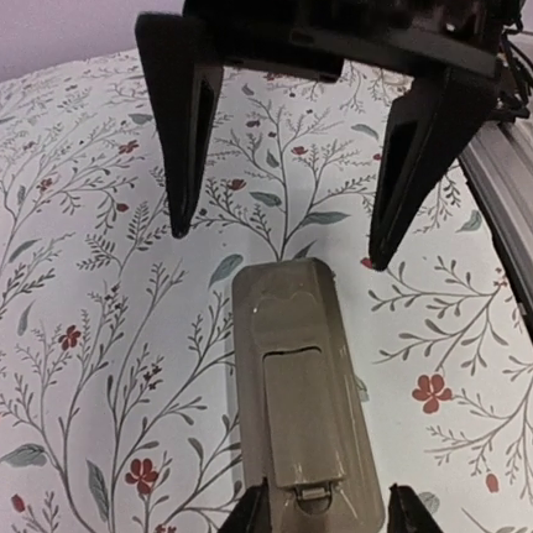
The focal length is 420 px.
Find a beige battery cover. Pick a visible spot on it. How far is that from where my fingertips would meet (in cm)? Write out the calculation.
Where the fingertips would meet: pixel (330, 503), depth ≈ 9.4 cm
Beige battery cover: pixel (301, 413), depth ≈ 14.9 cm
Forward = object depth - fingertip depth = 14.9 - 9.4 = 5.5 cm
Right of the fingertips ≈ -1.0 cm
Down from the fingertips ≈ -0.7 cm
Straight-line distance = sqrt(forward^2 + right^2 + down^2) = sqrt(5.5^2 + (-1.0)^2 + (-0.7)^2) = 5.6 cm
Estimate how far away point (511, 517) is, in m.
0.145
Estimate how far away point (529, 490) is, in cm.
15.2
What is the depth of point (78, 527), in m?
0.137
